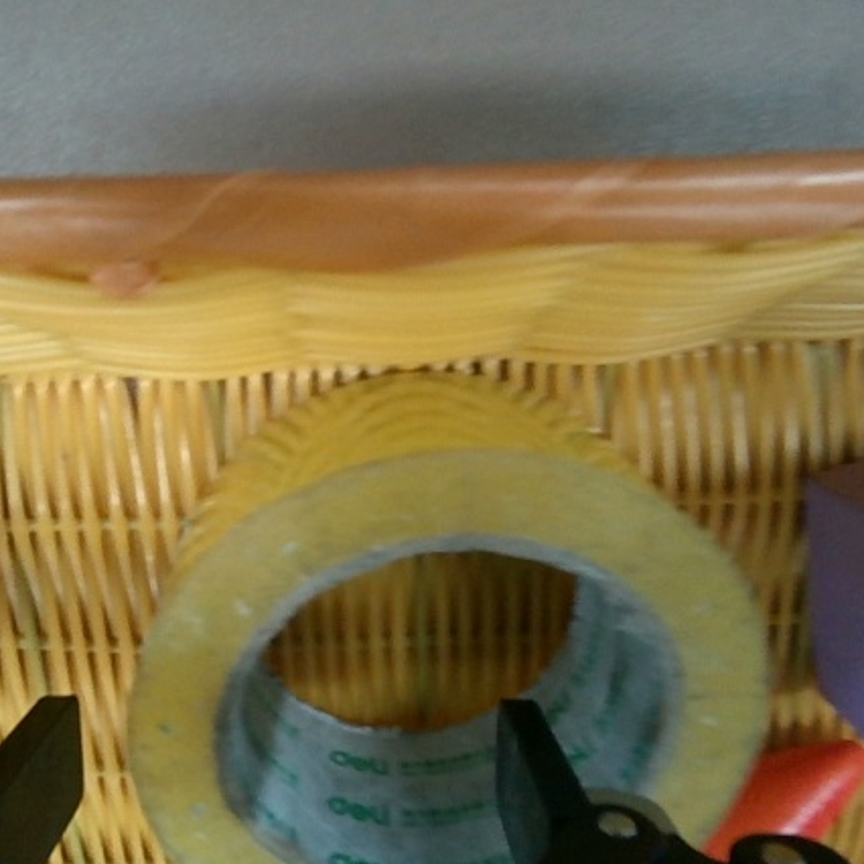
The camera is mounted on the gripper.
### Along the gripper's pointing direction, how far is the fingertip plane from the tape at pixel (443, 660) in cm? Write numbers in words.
three centimetres

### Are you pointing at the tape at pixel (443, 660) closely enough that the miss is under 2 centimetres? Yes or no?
no

